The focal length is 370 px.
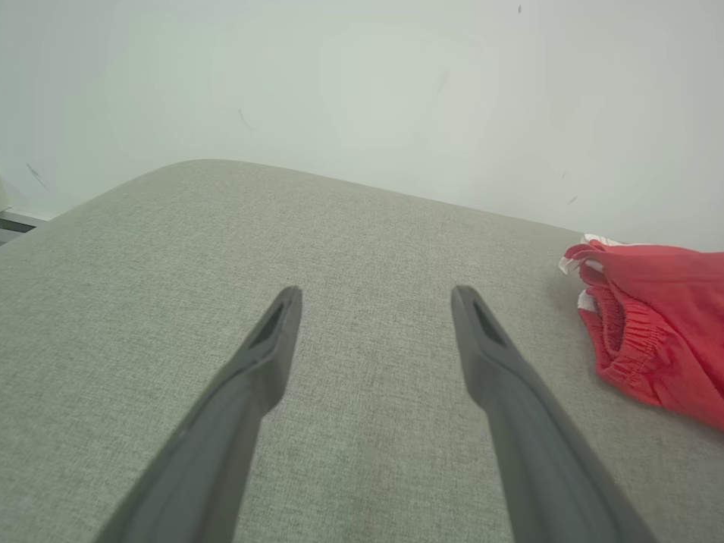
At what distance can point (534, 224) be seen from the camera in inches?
17.93

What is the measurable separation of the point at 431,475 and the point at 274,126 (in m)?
0.601

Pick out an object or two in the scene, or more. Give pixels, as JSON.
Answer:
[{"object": "garment", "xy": [682, 325]}]

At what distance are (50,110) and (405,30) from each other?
2.124 ft

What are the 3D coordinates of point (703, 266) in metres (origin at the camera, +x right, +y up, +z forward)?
(0.257, 0.004, 0.259)

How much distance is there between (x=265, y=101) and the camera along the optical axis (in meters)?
0.615

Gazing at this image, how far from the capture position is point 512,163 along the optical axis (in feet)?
1.995

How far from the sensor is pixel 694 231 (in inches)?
24.25

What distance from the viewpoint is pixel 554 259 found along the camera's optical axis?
0.367 metres

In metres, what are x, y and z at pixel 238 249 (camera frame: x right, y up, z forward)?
(-0.103, 0.019, 0.307)

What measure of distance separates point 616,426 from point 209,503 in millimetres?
246

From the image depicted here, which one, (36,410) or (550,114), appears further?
(550,114)

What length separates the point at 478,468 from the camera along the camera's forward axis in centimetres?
18.5

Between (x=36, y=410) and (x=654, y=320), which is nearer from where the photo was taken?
(x=36, y=410)

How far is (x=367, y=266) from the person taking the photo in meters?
0.307

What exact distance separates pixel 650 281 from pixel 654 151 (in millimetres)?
463

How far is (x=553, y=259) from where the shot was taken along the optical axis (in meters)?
0.366
